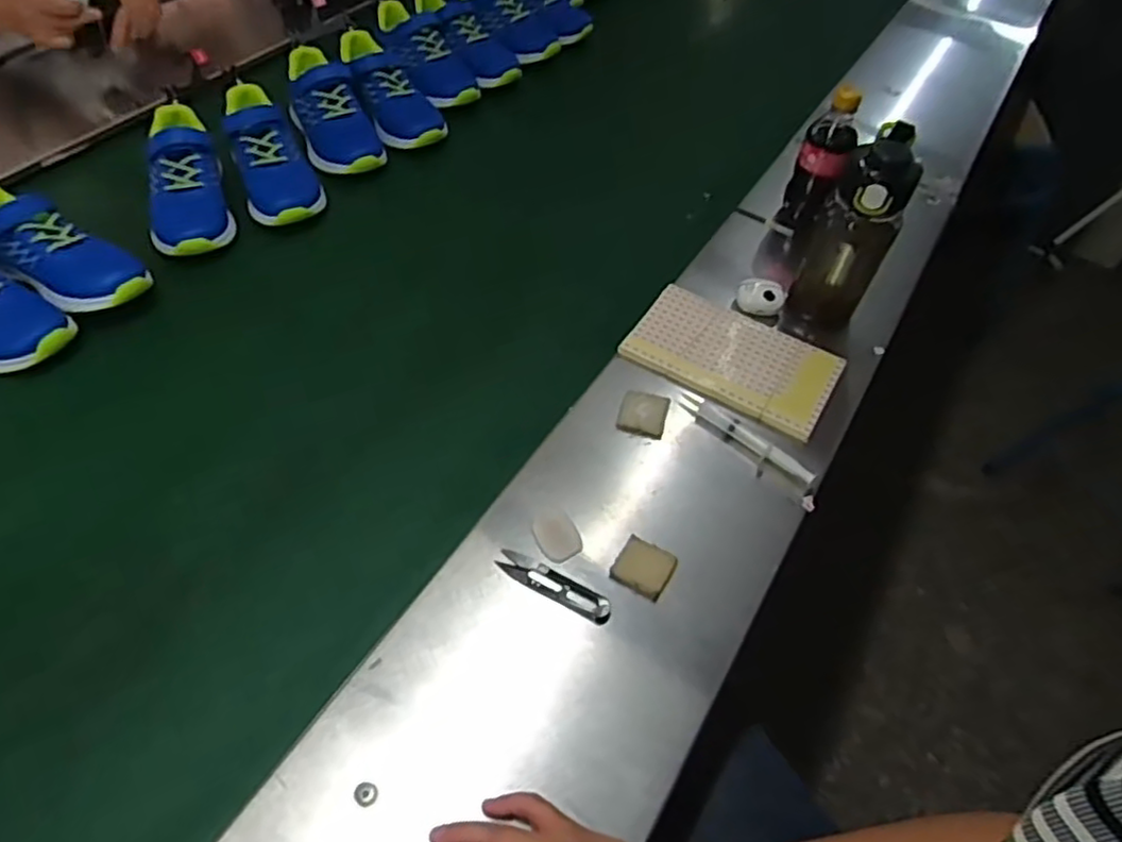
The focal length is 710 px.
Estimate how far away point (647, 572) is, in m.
0.598
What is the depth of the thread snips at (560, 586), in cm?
58.4
